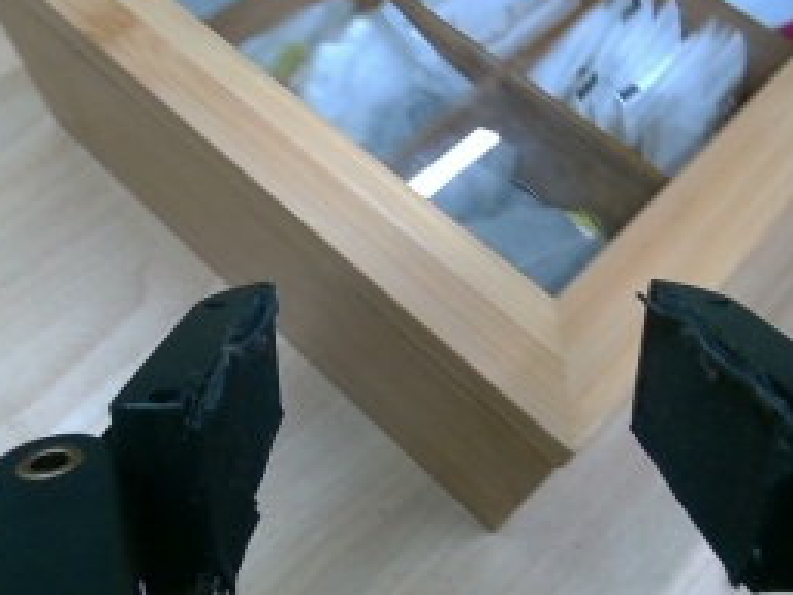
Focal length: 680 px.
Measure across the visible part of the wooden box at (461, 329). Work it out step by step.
Physical span ~ 13.3 cm
Opposite edges: (461, 38), (461, 500)
Span in pixels = 500 - 38 = 462 px
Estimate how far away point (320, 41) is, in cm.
19.4
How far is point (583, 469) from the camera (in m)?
0.216
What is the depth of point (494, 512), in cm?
19.0
